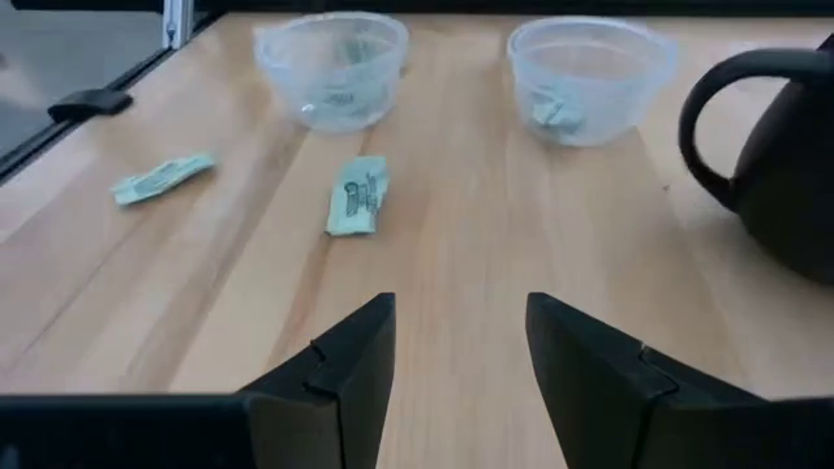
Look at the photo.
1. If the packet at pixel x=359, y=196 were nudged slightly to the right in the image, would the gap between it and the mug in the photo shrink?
yes
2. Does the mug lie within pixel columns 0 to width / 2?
no
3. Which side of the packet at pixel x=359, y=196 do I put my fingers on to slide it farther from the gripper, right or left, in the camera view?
right
